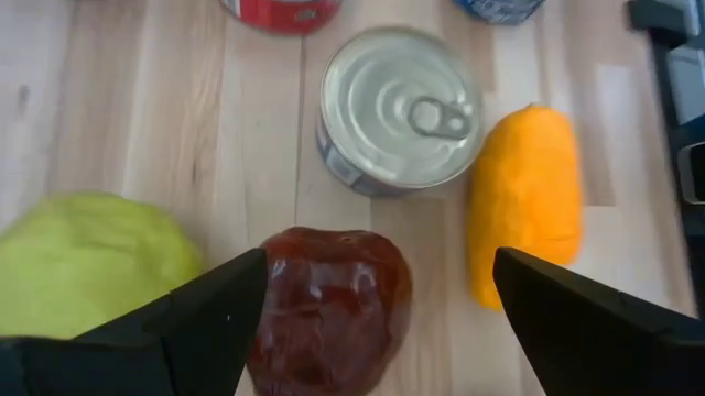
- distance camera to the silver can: 17.4 cm
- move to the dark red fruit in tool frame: 1.8 cm left; 1.5 cm down; 0.1 cm forward
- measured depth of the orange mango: 18.0 cm
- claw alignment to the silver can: 1.3 cm right; 3.8 cm up
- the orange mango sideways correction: 7.7 cm right
